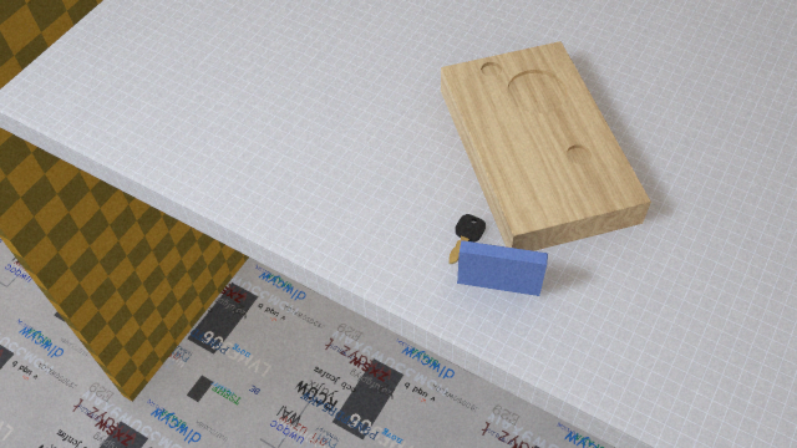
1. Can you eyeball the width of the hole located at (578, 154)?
17 mm
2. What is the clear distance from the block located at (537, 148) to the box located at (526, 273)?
18 mm
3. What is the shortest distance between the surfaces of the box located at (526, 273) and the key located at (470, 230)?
8 mm
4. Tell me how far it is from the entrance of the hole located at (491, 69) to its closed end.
4 mm
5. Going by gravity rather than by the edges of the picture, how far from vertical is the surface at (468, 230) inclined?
89°
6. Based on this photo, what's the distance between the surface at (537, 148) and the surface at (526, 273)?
100 mm
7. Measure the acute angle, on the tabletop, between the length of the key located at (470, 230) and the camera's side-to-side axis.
62°
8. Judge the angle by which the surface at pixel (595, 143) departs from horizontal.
1°
